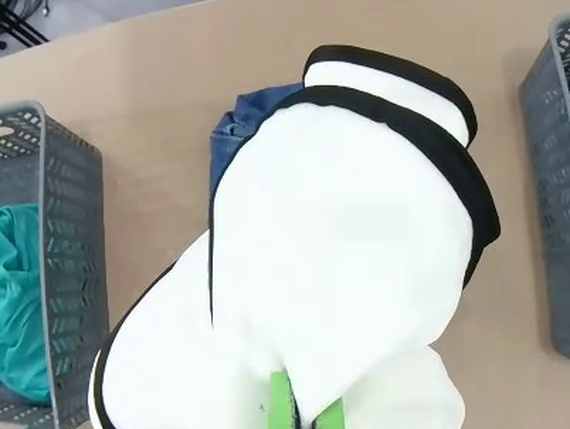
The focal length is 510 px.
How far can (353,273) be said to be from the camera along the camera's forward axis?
14.3 centimetres

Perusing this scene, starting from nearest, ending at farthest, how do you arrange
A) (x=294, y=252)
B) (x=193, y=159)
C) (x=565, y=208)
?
(x=294, y=252) → (x=565, y=208) → (x=193, y=159)

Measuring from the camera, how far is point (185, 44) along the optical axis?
0.53m

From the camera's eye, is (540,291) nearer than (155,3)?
Yes

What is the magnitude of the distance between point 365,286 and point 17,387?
476 mm

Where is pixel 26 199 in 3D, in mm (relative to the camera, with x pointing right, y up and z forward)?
(-290, 19, 526)

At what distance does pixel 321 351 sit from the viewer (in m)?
0.14

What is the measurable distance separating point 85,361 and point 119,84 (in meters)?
0.29

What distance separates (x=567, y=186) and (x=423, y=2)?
0.822 feet

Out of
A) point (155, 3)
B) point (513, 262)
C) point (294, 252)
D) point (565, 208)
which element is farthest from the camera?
point (155, 3)

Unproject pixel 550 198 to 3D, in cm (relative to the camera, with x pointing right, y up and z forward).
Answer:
(24.0, 1.7, 42.2)

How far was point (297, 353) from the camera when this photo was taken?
0.449 ft

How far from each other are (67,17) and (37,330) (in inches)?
56.20

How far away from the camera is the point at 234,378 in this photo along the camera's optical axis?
14.6cm

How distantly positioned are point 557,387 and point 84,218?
1.627 feet

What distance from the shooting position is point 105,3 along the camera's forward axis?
1526 millimetres

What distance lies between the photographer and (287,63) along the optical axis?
1.670ft

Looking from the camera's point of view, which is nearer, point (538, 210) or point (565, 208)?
point (565, 208)

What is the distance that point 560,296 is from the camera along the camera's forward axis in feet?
1.35

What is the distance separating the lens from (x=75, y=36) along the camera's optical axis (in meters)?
0.55

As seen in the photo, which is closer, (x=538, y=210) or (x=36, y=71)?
(x=538, y=210)

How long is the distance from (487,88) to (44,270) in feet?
1.46

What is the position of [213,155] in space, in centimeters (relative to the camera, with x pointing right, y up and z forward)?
(-6.7, 5.5, 47.4)
